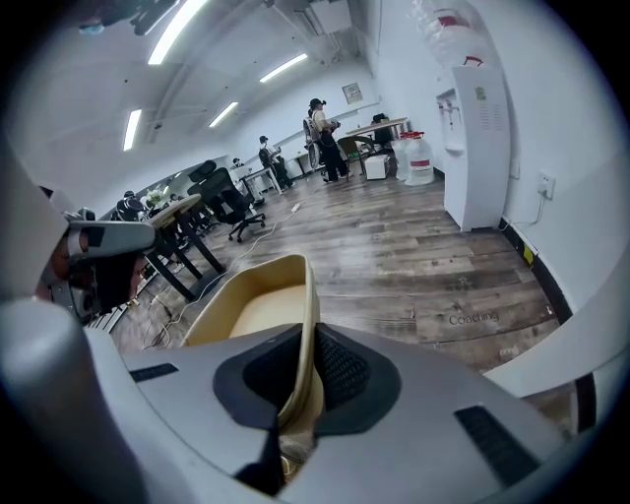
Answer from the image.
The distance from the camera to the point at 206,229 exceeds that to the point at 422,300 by 3.58 meters.
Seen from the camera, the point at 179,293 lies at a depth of 1.41 meters.
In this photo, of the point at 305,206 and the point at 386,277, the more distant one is the point at 305,206.
